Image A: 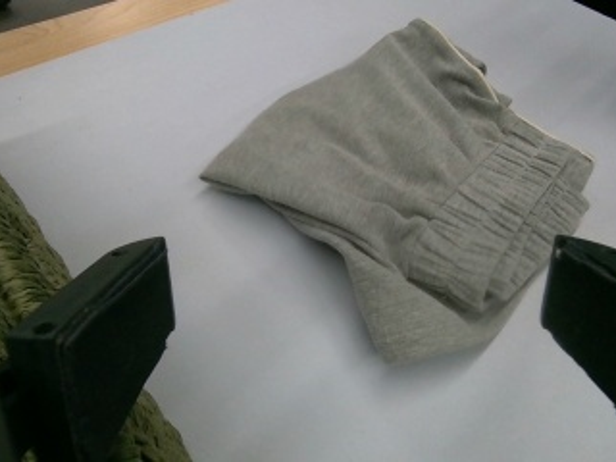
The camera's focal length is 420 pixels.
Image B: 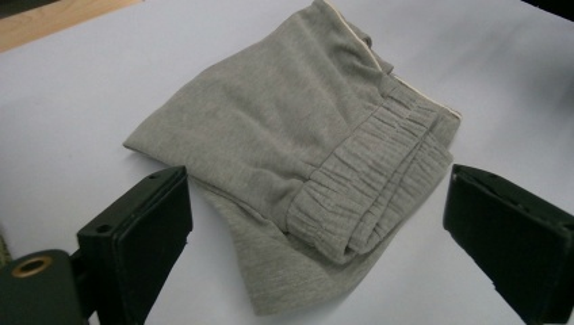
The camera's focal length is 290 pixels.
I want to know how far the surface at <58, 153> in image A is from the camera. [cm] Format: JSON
{"value_cm": 27.9}
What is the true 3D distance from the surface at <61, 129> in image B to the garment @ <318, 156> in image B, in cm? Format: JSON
{"value_cm": 21.2}
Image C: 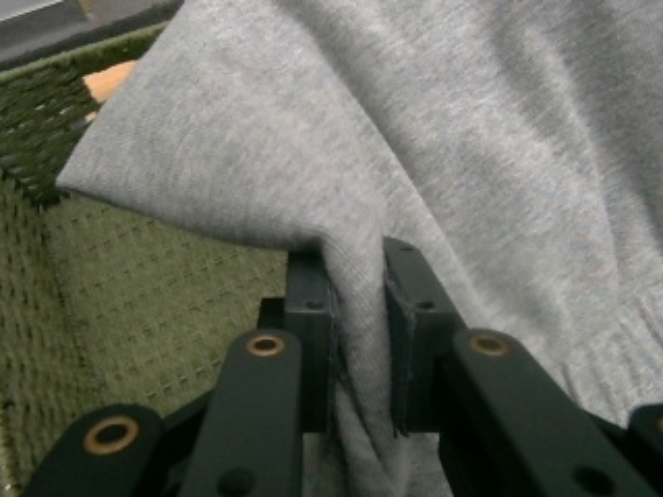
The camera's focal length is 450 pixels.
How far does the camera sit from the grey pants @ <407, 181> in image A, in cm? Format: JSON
{"value_cm": 26.3}
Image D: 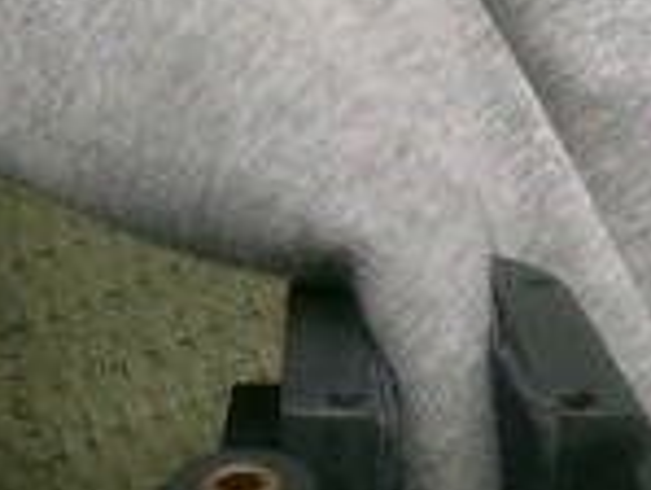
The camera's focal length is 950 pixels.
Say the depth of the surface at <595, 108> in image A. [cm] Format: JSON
{"value_cm": 36.7}
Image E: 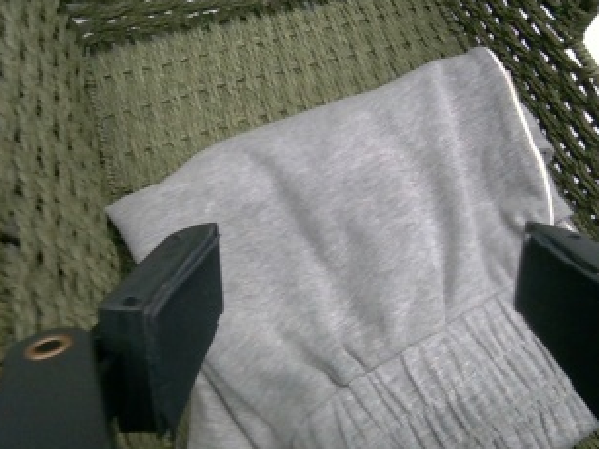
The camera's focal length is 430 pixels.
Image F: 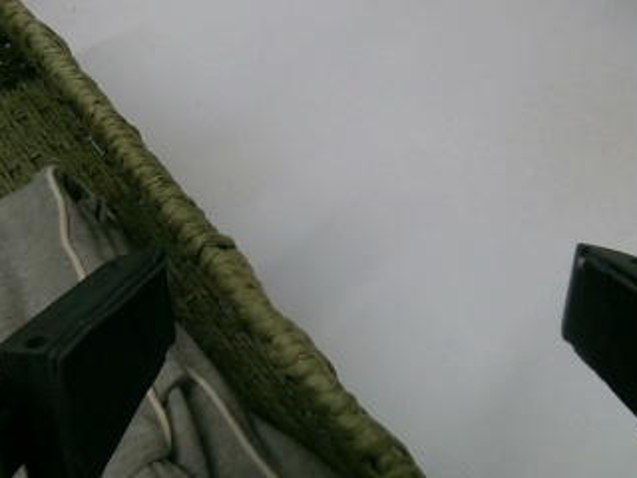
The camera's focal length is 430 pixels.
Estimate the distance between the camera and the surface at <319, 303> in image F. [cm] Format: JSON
{"value_cm": 20.9}
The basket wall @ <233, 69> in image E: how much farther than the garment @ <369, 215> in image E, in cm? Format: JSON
{"value_cm": 6.3}
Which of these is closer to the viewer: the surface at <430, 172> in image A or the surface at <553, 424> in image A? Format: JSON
{"value": "surface at <553, 424> in image A"}
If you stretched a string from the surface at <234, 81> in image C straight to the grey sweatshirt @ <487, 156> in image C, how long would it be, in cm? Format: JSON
{"value_cm": 7.0}
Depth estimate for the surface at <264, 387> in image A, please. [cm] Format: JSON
{"value_cm": 20.3}
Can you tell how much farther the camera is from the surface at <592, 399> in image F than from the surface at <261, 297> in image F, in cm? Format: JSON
{"value_cm": 10.6}
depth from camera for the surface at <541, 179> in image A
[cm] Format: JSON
{"value_cm": 26.6}
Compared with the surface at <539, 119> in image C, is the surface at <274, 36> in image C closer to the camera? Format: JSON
{"value": true}
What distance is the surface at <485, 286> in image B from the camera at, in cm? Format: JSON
{"value_cm": 19.5}
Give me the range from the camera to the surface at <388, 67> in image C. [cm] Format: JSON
{"value_cm": 10.8}
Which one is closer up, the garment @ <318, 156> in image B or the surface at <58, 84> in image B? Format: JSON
{"value": "garment @ <318, 156> in image B"}
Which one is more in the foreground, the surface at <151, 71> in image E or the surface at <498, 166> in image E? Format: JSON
{"value": "surface at <498, 166> in image E"}
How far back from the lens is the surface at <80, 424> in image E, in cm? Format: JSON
{"value_cm": 4.9}
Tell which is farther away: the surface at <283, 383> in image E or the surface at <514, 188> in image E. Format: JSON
{"value": "surface at <514, 188> in image E"}
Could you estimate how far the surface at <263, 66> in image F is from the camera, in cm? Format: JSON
{"value_cm": 27.7}
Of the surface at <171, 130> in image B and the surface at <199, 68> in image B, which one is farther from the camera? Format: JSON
{"value": "surface at <199, 68> in image B"}
